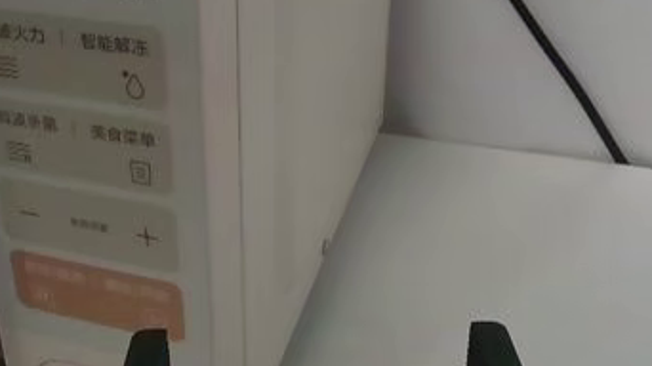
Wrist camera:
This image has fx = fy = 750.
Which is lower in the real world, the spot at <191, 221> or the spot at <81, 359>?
It's the spot at <81, 359>.
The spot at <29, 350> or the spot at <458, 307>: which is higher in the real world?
It's the spot at <29, 350>.
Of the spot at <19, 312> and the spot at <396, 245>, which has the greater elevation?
It's the spot at <19, 312>.
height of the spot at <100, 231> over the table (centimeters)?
It's 11.6 cm up.
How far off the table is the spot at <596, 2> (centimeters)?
Its height is 10.9 cm.
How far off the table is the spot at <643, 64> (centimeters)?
Its height is 7.3 cm.
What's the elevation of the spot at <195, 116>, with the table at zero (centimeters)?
It's 15.8 cm up.
